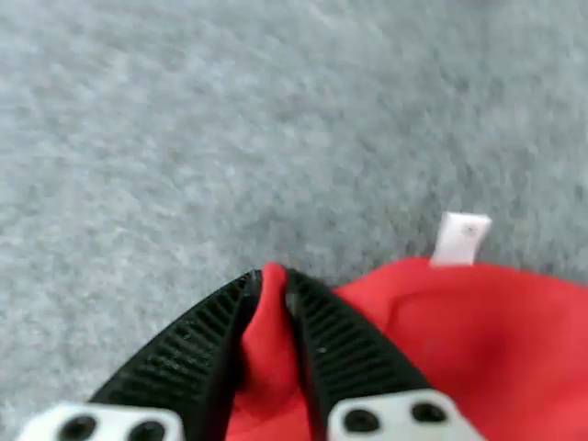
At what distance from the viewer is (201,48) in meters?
0.123

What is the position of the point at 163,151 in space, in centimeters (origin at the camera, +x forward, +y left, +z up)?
(12.5, 3.5, 1.9)

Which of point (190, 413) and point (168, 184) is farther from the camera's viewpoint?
point (168, 184)

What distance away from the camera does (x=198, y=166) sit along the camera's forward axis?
0.125 metres

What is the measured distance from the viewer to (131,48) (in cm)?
12.3

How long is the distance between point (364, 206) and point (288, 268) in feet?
0.097

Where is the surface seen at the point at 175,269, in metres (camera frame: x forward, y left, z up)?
(0.127, 0.032, -0.016)

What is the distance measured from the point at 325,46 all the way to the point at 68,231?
0.307 feet

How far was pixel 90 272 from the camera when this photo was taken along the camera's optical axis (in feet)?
0.414

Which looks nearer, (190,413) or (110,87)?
(190,413)

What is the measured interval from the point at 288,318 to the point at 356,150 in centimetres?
5.3

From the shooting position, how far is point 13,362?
126 mm

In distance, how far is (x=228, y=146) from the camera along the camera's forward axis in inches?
4.92

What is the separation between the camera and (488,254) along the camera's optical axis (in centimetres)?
12.8

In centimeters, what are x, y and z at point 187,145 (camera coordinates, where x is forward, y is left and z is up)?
(12.5, 2.8, 2.1)

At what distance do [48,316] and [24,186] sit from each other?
0.129 feet

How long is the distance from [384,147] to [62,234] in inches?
3.92

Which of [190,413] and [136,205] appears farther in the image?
[136,205]

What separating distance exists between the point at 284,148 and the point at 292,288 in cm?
4.1

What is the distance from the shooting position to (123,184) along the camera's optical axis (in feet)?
0.412

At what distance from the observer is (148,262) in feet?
0.415
